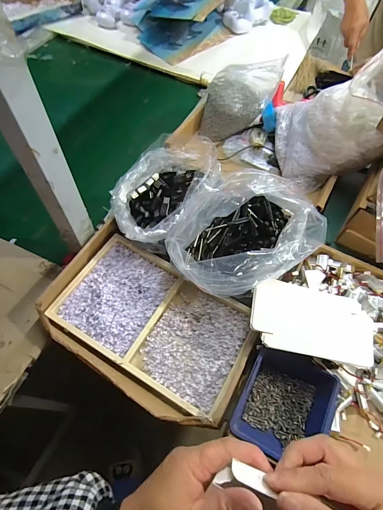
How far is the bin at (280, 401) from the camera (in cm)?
44.8
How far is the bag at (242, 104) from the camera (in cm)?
72.6
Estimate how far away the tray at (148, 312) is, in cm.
50.6
